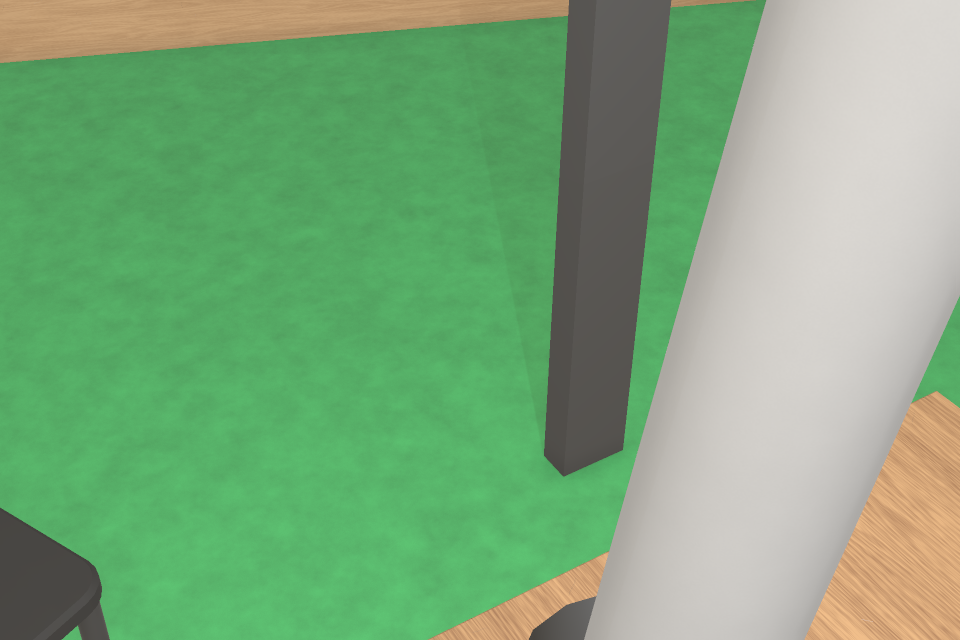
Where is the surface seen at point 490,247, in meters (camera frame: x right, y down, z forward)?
(0.021, -0.147, 2.647)

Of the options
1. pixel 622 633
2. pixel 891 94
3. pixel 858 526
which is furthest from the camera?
pixel 858 526

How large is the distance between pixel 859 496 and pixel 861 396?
0.055 m

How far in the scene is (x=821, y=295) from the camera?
0.368 metres

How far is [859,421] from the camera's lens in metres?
0.398

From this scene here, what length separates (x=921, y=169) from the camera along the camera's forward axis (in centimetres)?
34.0

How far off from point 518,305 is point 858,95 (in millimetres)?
2165

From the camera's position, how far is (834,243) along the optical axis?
0.358 meters

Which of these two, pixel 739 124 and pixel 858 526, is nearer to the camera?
pixel 739 124

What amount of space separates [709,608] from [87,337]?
6.949ft

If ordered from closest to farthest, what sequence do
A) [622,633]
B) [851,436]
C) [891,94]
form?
[891,94] → [851,436] → [622,633]

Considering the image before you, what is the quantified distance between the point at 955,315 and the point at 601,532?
905 mm

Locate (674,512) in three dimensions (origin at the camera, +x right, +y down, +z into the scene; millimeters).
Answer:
(66, 65, 441)

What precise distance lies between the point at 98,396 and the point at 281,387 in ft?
1.042

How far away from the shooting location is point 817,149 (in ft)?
1.135

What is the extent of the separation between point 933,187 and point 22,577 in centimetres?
123.4

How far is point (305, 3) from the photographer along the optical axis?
3311mm

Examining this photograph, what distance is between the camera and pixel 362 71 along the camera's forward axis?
322.8 cm

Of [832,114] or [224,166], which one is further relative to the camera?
[224,166]

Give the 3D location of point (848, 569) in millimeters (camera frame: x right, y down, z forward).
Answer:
(261, 177, 926)

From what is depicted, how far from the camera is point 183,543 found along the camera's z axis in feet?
6.632

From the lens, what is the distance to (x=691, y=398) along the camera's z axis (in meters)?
0.417
